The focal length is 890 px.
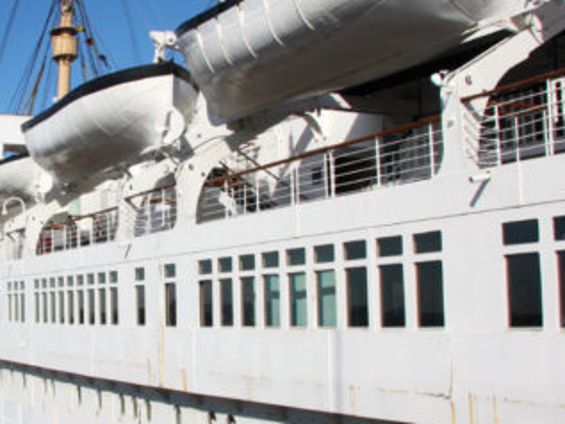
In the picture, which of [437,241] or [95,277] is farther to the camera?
[95,277]

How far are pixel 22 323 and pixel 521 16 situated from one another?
525 inches

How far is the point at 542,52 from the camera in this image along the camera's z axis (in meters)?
12.0

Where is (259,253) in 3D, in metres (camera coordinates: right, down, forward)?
(-0.28, 0.50, 10.57)

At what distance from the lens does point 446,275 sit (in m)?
8.02

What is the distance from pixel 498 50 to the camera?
866cm

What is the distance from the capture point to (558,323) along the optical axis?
7077 millimetres

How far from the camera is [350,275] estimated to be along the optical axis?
922 centimetres

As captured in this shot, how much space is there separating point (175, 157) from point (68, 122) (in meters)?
2.87

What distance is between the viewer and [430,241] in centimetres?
828

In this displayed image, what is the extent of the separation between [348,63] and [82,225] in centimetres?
1554

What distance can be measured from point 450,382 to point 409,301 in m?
0.88

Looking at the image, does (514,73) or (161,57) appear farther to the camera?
(161,57)

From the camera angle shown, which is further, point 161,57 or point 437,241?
point 161,57

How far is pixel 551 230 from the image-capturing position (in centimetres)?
721

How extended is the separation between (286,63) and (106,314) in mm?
5960

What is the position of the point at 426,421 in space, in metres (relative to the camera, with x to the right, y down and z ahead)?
(1.28, 1.88, 8.04)

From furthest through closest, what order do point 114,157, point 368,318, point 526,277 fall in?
point 114,157 → point 368,318 → point 526,277

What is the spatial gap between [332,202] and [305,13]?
220 centimetres

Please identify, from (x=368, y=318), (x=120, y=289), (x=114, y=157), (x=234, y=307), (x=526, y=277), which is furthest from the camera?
(x=114, y=157)

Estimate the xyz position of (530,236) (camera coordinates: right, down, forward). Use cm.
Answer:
(200, 20, 742)

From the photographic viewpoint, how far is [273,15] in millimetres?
10387

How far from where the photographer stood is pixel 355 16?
9.67m
